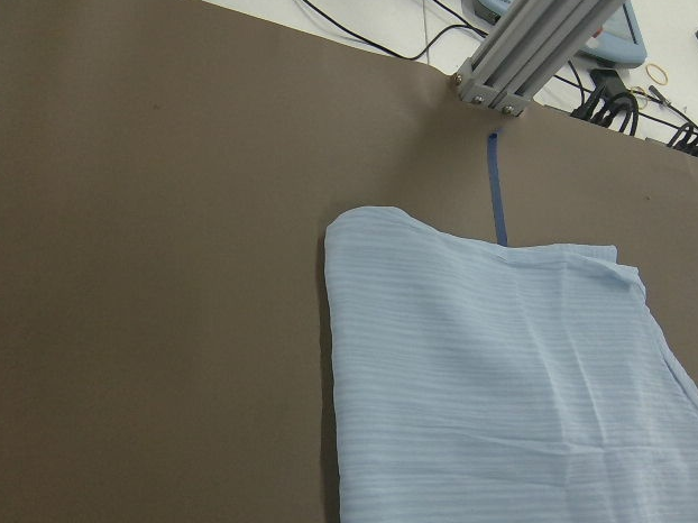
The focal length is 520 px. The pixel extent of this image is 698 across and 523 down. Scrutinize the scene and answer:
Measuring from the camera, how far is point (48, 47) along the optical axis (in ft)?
1.144

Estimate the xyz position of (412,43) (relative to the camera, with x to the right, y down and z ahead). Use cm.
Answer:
(7.9, -27.3, 65.6)

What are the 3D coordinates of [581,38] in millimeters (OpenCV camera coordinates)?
(183, -175, 411)

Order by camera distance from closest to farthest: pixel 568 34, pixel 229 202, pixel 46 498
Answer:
pixel 46 498 < pixel 229 202 < pixel 568 34

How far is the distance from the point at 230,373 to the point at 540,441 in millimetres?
214

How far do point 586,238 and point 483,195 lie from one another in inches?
4.15

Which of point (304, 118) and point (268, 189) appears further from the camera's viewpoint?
point (304, 118)

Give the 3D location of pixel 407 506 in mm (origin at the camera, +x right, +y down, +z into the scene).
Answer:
(34, 142, 302)

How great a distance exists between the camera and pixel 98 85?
1.150 ft

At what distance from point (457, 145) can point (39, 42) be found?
0.321 meters

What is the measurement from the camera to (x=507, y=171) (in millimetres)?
459

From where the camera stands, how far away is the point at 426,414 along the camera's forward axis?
1.096ft

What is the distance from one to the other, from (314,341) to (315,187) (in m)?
0.116

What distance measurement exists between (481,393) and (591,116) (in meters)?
0.458

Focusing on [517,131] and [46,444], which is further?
[517,131]

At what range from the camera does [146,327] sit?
0.296m

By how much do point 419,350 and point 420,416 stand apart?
0.044 meters

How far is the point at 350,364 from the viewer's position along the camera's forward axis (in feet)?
1.080

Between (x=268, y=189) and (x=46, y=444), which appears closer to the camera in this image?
(x=46, y=444)

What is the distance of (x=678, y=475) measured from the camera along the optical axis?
38.6 centimetres

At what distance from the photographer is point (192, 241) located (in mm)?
327

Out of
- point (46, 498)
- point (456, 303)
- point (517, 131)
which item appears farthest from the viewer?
point (517, 131)

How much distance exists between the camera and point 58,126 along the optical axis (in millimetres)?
328
